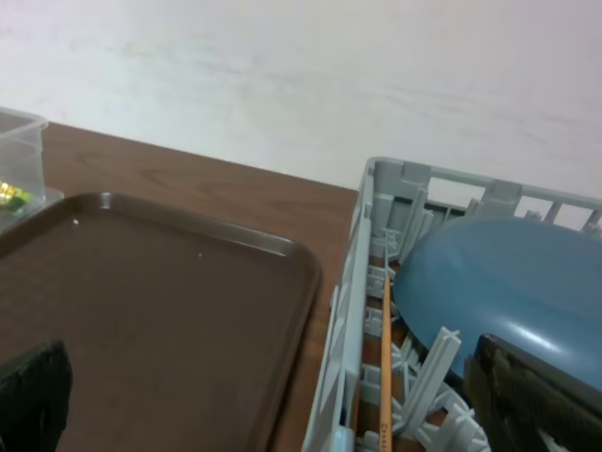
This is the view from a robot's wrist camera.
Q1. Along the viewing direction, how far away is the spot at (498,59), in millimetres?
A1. 523 millimetres

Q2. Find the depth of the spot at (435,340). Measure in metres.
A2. 0.245 metres

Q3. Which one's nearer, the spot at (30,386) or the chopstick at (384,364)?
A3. The spot at (30,386)

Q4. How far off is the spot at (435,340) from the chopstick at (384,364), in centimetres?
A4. 6.6 centimetres

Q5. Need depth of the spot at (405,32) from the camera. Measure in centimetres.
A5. 52.7 centimetres

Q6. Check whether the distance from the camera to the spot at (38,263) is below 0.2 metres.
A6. No

